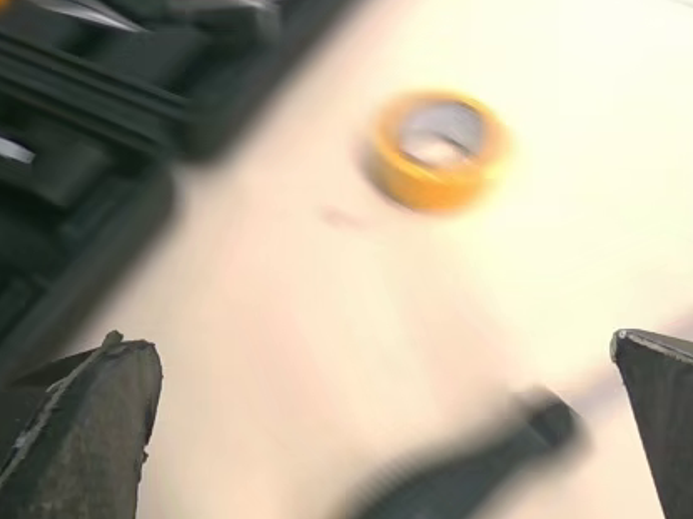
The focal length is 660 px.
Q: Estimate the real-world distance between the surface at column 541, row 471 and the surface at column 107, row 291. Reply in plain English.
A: 153 millimeters or so.
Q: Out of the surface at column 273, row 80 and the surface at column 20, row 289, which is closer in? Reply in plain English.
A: The surface at column 20, row 289, it seems.
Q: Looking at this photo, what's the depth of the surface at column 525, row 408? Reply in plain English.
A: Roughly 199 millimeters.
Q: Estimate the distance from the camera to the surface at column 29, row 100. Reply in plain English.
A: Maybe 255 millimeters.
